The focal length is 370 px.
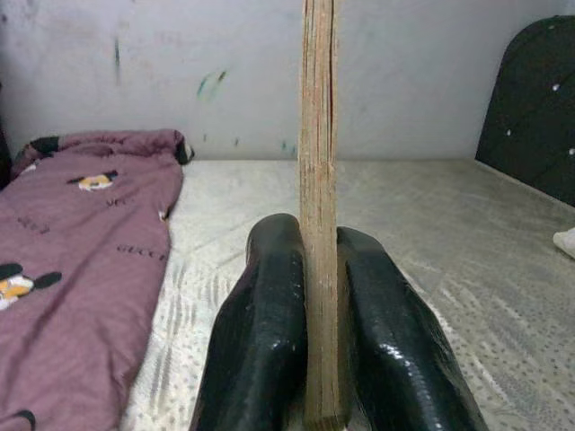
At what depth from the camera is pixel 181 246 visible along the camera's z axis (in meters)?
0.831

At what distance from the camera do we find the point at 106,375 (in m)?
0.464

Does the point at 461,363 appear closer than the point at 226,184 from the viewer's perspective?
Yes

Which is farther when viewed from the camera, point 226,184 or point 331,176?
point 226,184

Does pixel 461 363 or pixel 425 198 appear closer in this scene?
pixel 461 363

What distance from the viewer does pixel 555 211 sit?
114.3 centimetres

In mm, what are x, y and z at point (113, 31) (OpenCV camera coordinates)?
(-575, -597, 1188)

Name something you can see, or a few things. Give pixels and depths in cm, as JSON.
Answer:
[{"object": "book", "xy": [318, 180], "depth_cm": 8.2}]

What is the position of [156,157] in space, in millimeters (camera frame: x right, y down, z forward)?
(-450, -192, 1233)

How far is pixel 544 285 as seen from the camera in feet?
2.549

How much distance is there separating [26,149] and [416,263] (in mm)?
1262

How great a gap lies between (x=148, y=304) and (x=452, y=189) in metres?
1.063

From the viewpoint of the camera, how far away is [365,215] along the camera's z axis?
1.029 meters

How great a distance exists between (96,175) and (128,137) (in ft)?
0.714

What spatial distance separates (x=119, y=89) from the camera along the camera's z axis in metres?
1.258

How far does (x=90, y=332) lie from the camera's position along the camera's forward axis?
53.7cm

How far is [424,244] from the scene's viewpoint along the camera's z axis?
2.951 ft

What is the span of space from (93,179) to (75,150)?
0.232m
